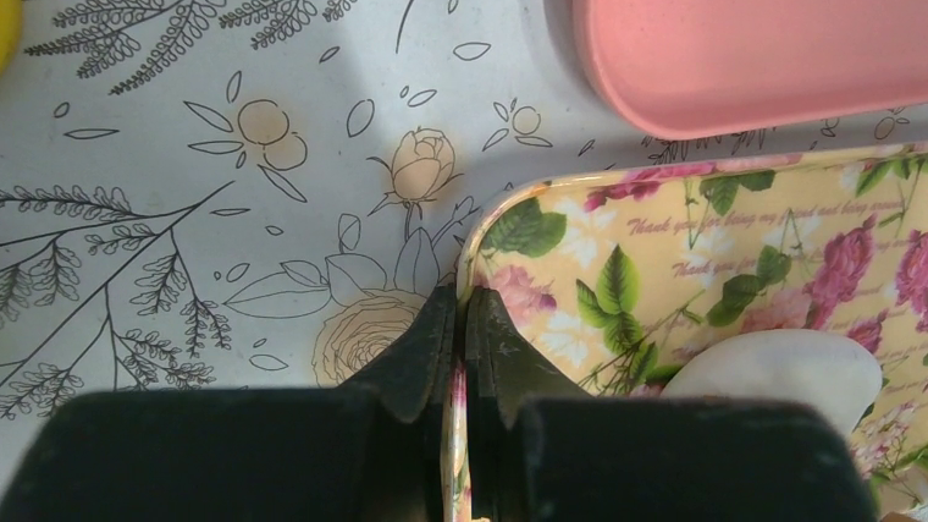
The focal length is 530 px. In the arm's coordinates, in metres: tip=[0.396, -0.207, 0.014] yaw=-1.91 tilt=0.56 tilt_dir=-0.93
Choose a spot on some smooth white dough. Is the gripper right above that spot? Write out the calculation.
Smooth white dough: pixel (815, 368)
Going straight down, the gripper lands at: (463, 295)
Offset right in the image ≈ 0.141 m
Offset up in the image ≈ -0.053 m
Image right, in the arm's axes = (cos(yaw), sin(yaw)) = (cos(-1.91), sin(-1.91)) = (-0.333, -0.943)
Image up, in the arm's axes = (-sin(yaw), cos(yaw)) = (0.943, -0.333)
Move = offset right * image right + offset up * image up = 0.141 * (-0.333, -0.943) + (-0.053) * (0.943, -0.333) = (-0.097, -0.115) m
Target = tip + move = (0.396, -0.207) + (-0.097, -0.115) = (0.299, -0.322) m
Length of the move = sqrt((-0.097)^2 + (-0.115)^2) = 0.150 m
Lined up (within 0.02 m)? 0.150 >= 0.02, so no
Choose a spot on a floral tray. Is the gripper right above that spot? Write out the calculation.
Floral tray: pixel (645, 262)
Going straight down, the gripper lands at: (463, 295)
Offset right in the image ≈ 0.060 m
Offset up in the image ≈ 0.002 m
Image right, in the arm's axes = (cos(yaw), sin(yaw)) = (cos(-1.91), sin(-1.91)) = (-0.333, -0.943)
Image up, in the arm's axes = (-sin(yaw), cos(yaw)) = (0.943, -0.333)
Move = offset right * image right + offset up * image up = 0.060 * (-0.333, -0.943) + 0.002 * (0.943, -0.333) = (-0.018, -0.057) m
Target = tip + move = (0.396, -0.207) + (-0.018, -0.057) = (0.378, -0.264) m
Length of the move = sqrt((-0.018)^2 + (-0.057)^2) = 0.060 m
Lined up (within 0.02 m)? 0.060 >= 0.02, so no
